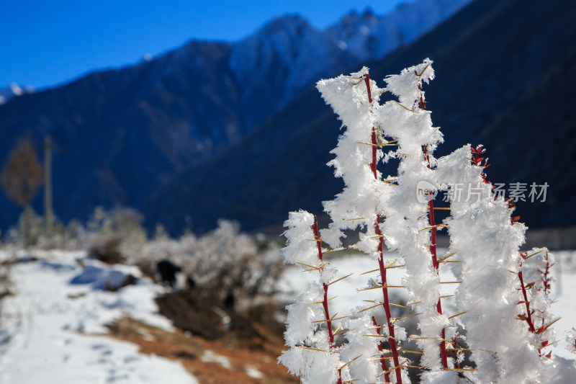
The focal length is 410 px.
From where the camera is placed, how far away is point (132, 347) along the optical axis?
4.08 m

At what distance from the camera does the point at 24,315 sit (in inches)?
175

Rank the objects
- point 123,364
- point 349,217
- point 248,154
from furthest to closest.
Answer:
point 248,154 > point 123,364 > point 349,217

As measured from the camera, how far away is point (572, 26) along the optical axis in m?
43.4

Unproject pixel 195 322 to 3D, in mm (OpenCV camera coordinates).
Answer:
(-1312, 1848, 5809)

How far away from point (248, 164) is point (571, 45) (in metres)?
49.8

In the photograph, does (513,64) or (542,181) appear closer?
(542,181)

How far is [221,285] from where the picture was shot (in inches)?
325

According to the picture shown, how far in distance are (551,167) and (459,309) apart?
3382 cm

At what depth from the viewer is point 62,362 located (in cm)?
342

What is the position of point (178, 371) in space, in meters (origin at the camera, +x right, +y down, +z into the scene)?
(-1.01, 1.64, 3.75)

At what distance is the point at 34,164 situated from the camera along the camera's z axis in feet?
48.1

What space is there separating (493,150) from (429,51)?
3866 cm

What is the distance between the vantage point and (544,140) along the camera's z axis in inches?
1205

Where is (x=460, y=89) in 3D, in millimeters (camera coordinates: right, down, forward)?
(19903, -11801, 47281)

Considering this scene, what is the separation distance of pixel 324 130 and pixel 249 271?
4599 centimetres

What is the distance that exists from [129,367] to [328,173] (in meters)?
40.8

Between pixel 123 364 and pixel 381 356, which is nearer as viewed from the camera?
pixel 381 356

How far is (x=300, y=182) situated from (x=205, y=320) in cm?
4901

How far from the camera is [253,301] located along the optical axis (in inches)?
314

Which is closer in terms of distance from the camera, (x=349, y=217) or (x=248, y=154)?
(x=349, y=217)

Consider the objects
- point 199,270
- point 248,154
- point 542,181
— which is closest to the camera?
point 199,270

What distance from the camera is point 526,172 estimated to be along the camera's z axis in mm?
29234
